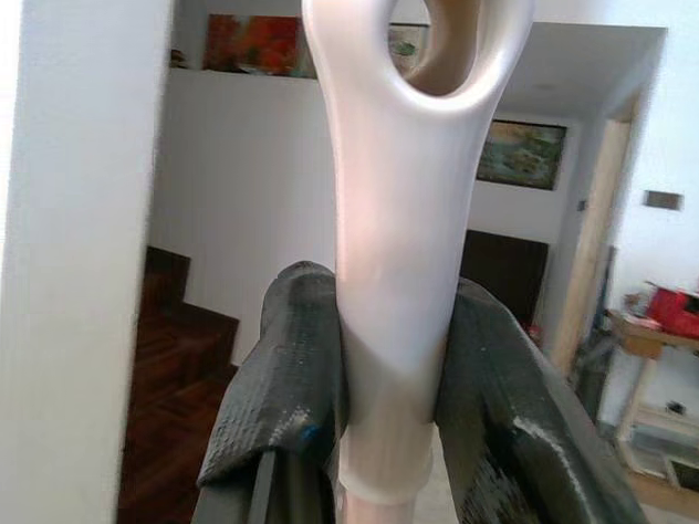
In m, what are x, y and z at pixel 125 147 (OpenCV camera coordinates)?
(-0.236, -0.121, 0.471)

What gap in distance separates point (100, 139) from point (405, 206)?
0.475m

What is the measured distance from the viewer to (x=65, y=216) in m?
0.437

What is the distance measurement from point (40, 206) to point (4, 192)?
1.22 inches

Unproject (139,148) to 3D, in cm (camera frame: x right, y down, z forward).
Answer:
(-22.8, -12.3, 48.6)

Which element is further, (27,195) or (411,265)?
(27,195)

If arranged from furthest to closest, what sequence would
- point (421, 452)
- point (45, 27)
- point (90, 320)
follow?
point (90, 320) > point (45, 27) > point (421, 452)

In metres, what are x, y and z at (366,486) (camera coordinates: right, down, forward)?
(0.004, 0.047, 0.094)

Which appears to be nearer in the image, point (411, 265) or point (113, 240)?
point (411, 265)

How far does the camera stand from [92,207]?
461 millimetres

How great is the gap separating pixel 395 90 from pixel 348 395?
51 millimetres

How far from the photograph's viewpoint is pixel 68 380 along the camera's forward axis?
475 mm

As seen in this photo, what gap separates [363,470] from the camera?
9.1cm

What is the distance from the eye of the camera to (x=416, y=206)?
2.50 inches

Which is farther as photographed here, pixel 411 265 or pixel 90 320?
pixel 90 320

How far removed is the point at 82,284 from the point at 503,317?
498 mm

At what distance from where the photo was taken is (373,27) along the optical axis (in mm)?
55

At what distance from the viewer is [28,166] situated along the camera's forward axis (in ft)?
1.302

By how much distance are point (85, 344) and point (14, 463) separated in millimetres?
123

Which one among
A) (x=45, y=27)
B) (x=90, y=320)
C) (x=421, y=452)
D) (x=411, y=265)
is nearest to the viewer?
(x=411, y=265)

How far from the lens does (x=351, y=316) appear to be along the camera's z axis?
7.3 cm

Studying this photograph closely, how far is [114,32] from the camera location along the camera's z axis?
1.413 ft
